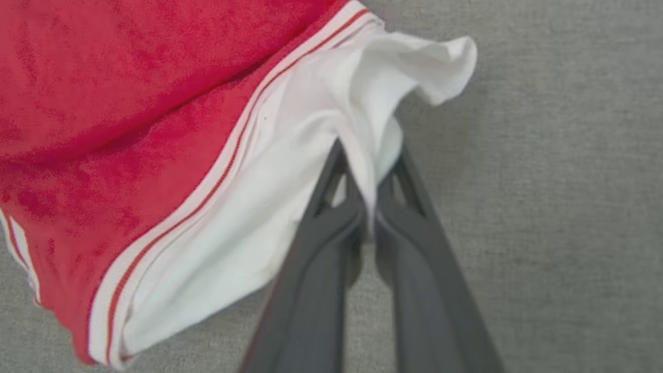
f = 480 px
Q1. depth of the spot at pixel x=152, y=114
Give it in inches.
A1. ~7.9 inches.

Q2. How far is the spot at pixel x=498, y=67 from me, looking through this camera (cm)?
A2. ~19.7 centimeters.

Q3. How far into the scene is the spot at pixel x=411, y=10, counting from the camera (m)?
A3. ~0.212 meters.

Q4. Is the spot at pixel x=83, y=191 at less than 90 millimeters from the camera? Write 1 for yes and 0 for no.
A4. 0

